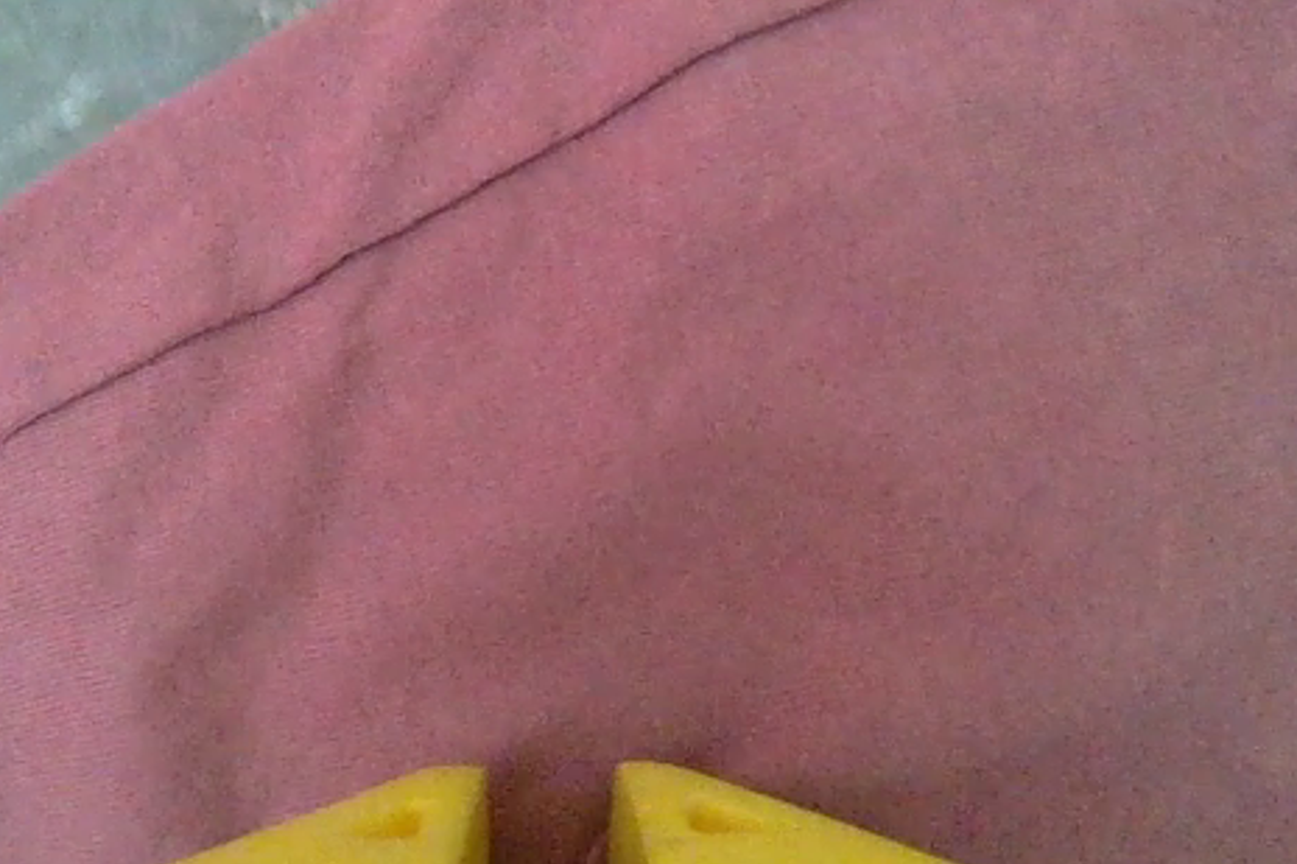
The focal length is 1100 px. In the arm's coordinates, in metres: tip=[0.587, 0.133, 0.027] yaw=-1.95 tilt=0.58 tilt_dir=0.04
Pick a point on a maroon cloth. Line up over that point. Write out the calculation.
Maroon cloth: pixel (798, 320)
Spot straight below the gripper: (561, 806)
Gap right in the image ≈ 0.021 m
Gap up in the image ≈ 0.042 m
Image right, in the arm's axes = (cos(yaw), sin(yaw)) = (cos(-1.95), sin(-1.95)) = (-0.370, -0.929)
Image up, in the arm's axes = (-sin(yaw), cos(yaw)) = (0.929, -0.370)
Move = gap right × image right + gap up × image up = 0.021 × (-0.370, -0.929) + 0.042 × (0.929, -0.370) = (0.031, -0.035) m
New position = tip + move = (0.587, 0.133) + (0.031, -0.035) = (0.618, 0.098) m
Distance to move = √(0.031² + (-0.035)²) = 0.047 m
Lined up already (within 0.02 m)? 0.047 ≥ 0.02, so no
